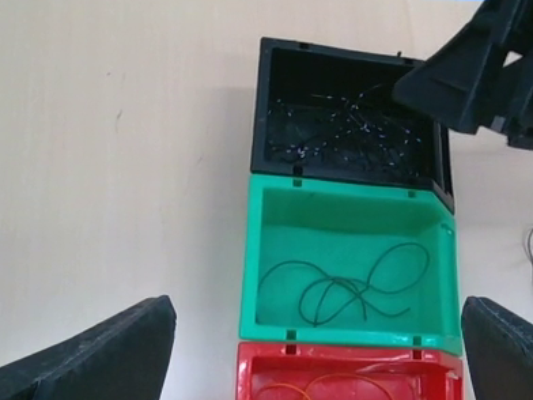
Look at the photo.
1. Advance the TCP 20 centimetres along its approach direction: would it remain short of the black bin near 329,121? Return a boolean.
True
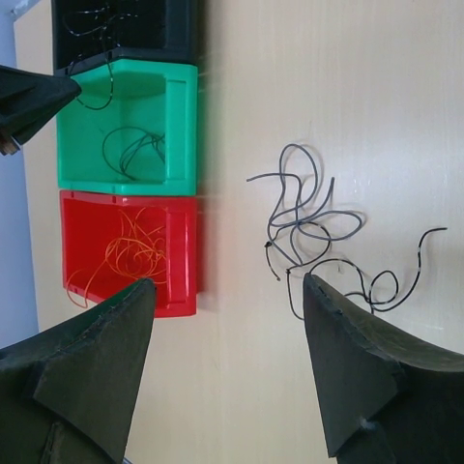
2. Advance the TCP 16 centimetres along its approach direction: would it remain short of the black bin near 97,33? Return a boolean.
True
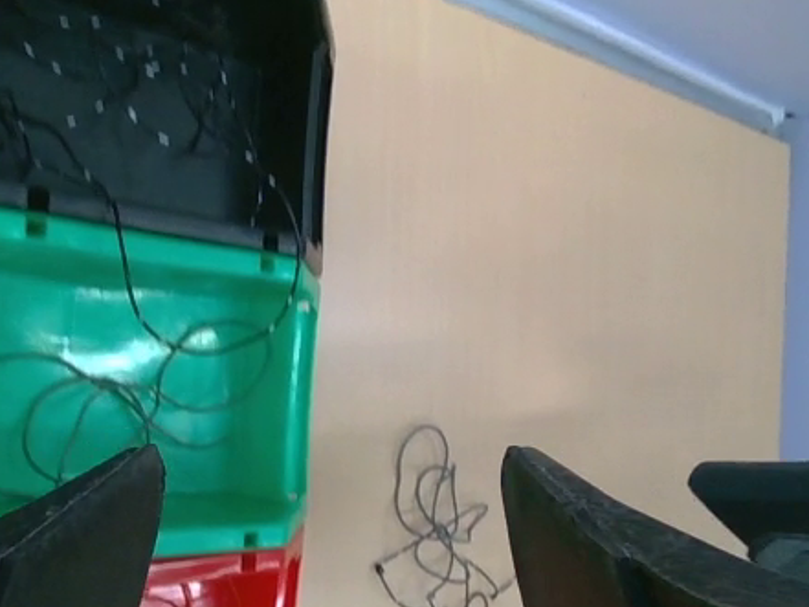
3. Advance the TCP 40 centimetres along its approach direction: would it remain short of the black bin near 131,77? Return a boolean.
False
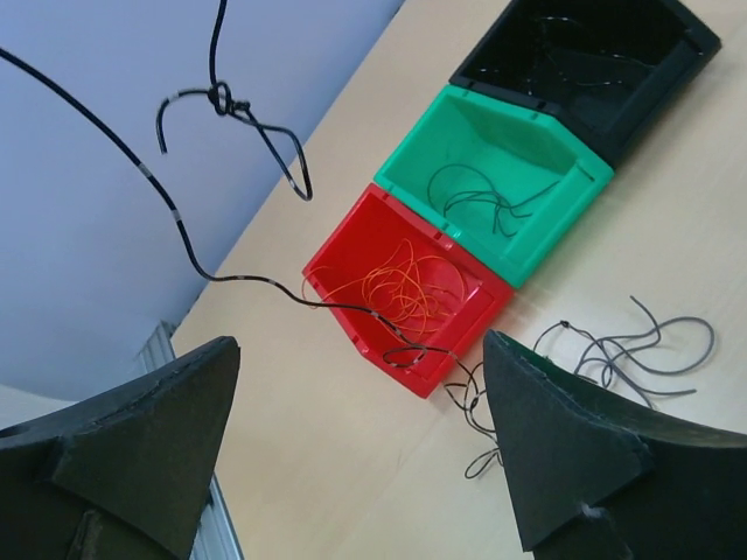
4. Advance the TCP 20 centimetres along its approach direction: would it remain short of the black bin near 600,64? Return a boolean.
True
